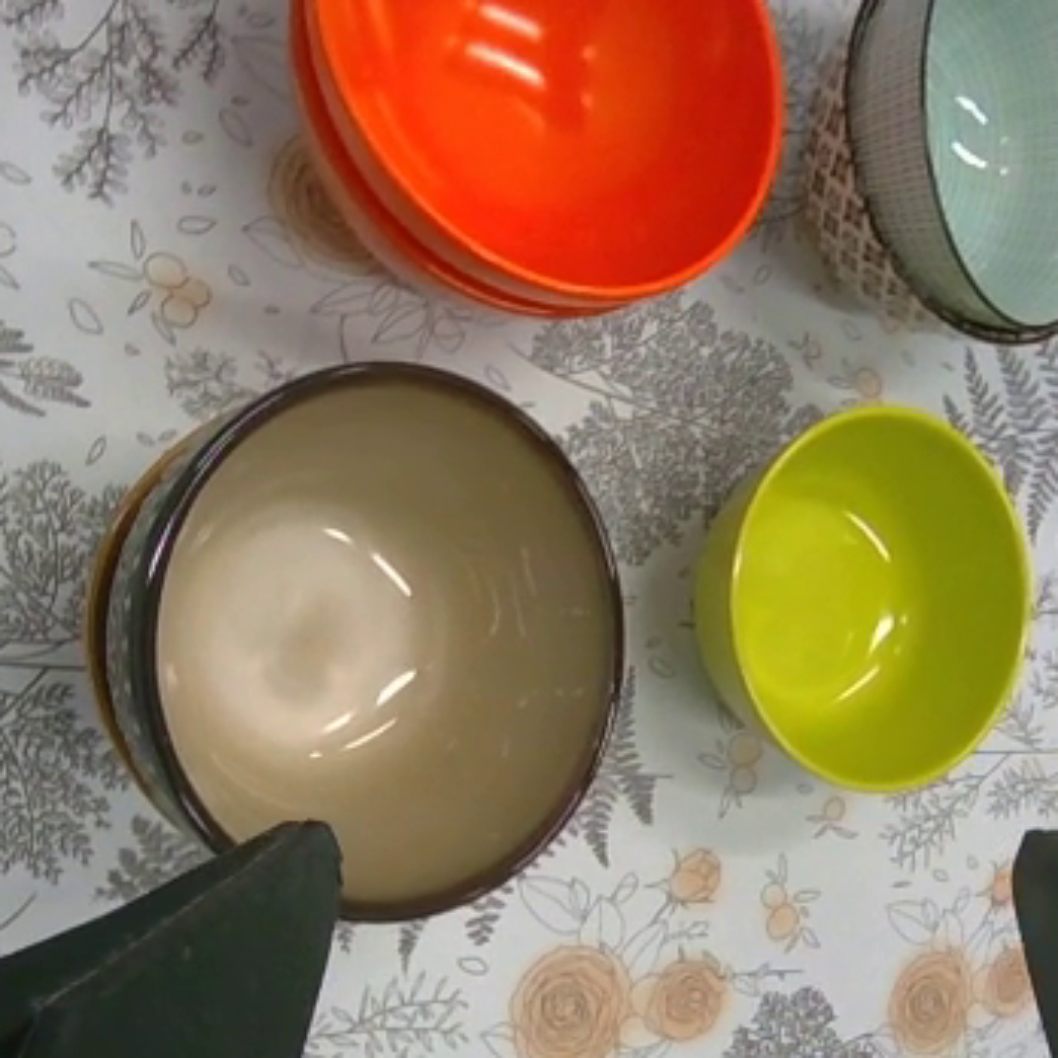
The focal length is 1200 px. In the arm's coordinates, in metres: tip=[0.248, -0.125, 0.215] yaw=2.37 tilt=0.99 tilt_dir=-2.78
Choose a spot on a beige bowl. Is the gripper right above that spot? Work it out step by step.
Beige bowl: at (360, 621)
Where the gripper would land: (333, 779)
Gap right in the image ≈ 0.011 m
Gap up in the image ≈ 0.036 m
Image right, in the arm's axes = (cos(yaw), sin(yaw)) = (cos(2.37), sin(2.37)) = (-0.717, 0.697)
Image up, in the arm's axes = (-sin(yaw), cos(yaw)) = (-0.697, -0.717)
Move = gap right × image right + gap up × image up = 0.011 × (-0.717, 0.697) + 0.036 × (-0.697, -0.717) = (-0.033, -0.018) m
New position = tip + move = (0.248, -0.125) + (-0.033, -0.018) = (0.215, -0.143) m
Length of the move = √((-0.033)² + (-0.018)²) = 0.038 m
Lined up (within 0.02 m)? 0.038 ≥ 0.02, so no
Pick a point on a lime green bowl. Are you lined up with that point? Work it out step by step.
Lime green bowl: at (867, 563)
Where the gripper would land: (333, 779)
Gap right in the image ≈ 0.187 m
Gap up in the image ≈ 0.062 m
Image right, in the arm's axes = (cos(yaw), sin(yaw)) = (cos(2.37), sin(2.37)) = (-0.717, 0.697)
Image up, in the arm's axes = (-sin(yaw), cos(yaw)) = (-0.697, -0.717)
Move = gap right × image right + gap up × image up = 0.187 × (-0.717, 0.697) + 0.062 × (-0.697, -0.717) = (-0.177, 0.086) m
New position = tip + move = (0.248, -0.125) + (-0.177, 0.086) = (0.071, -0.039) m
Length of the move = √((-0.177)² + 0.086²) = 0.197 m
Lined up (within 0.02 m)? 0.197 ≥ 0.02, so no
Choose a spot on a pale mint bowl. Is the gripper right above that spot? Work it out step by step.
Pale mint bowl: at (989, 138)
Where the gripper would land: (333, 779)
Gap right in the image ≈ 0.201 m
Gap up in the image ≈ 0.192 m
Image right, in the arm's axes = (cos(yaw), sin(yaw)) = (cos(2.37), sin(2.37)) = (-0.717, 0.697)
Image up, in the arm's axes = (-sin(yaw), cos(yaw)) = (-0.697, -0.717)
Move = gap right × image right + gap up × image up = 0.201 × (-0.717, 0.697) + 0.192 × (-0.697, -0.717) = (-0.278, 0.002) m
New position = tip + move = (0.248, -0.125) + (-0.278, 0.002) = (-0.030, -0.123) m
Length of the move = √((-0.278)² + 0.002²) = 0.278 m
Lined up (within 0.02 m)? 0.278 ≥ 0.02, so no
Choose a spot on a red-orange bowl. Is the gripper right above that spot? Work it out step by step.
Red-orange bowl: at (570, 129)
Where the gripper would land: (333, 779)
Gap right in the image ≈ 0.054 m
Gap up in the image ≈ 0.157 m
Image right, in the arm's axes = (cos(yaw), sin(yaw)) = (cos(2.37), sin(2.37)) = (-0.717, 0.697)
Image up, in the arm's axes = (-sin(yaw), cos(yaw)) = (-0.697, -0.717)
Move = gap right × image right + gap up × image up = 0.054 × (-0.717, 0.697) + 0.157 × (-0.697, -0.717) = (-0.148, -0.075) m
New position = tip + move = (0.248, -0.125) + (-0.148, -0.075) = (0.100, -0.200) m
Length of the move = √((-0.148)² + (-0.075)²) = 0.166 m
Lined up (within 0.02 m)? 0.166 ≥ 0.02, so no
